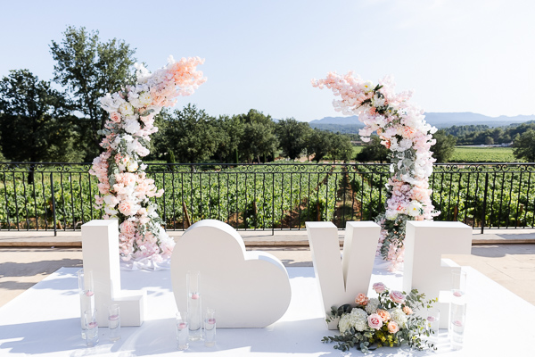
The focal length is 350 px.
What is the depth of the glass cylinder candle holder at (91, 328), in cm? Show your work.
Edges: (90, 309), (92, 346)
Actual size ≈ 26.6 cm
Size in pixels = √((92 − 90)² + (346 − 309)²) = 37 px
Distance from the camera = focal length × actual size ÷ size in pixels = 350 × 26.6 ÷ 37 = 251.6 cm
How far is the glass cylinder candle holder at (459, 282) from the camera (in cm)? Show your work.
Edges: (460, 267), (459, 298)
Actual size ≈ 23.2 cm
Size in pixels = √((460 − 459)² + (298 − 267)²) = 31 px
Distance from the camera = focal length × actual size ÷ size in pixels = 350 × 23.2 ÷ 31 = 261.9 cm
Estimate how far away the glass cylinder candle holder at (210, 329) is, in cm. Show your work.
Edges: (209, 308), (209, 346)
Actual size ≈ 27.6 cm
Size in pixels = 346 − 308 = 38 px
Distance from the camera = focal length × actual size ÷ size in pixels = 350 × 27.6 ÷ 38 = 254.2 cm
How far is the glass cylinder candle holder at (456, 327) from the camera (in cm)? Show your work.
Edges: (458, 298), (455, 350)
Actual size ≈ 37.4 cm
Size in pixels = √((458 − 455)² + (350 − 298)²) = 52 px
Distance from the camera = focal length × actual size ÷ size in pixels = 350 × 37.4 ÷ 52 = 251.7 cm
